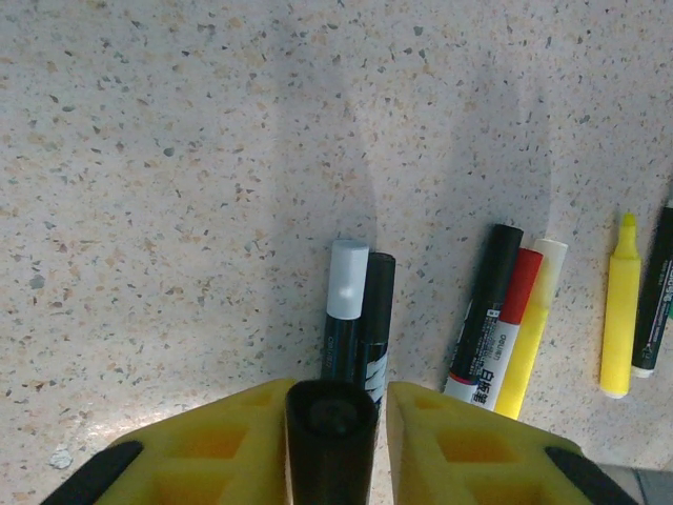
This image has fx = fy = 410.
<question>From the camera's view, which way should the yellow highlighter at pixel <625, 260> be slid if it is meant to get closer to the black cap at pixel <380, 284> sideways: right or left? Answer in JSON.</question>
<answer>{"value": "left"}</answer>
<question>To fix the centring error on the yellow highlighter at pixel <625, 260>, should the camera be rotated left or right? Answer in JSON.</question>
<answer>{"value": "right"}</answer>
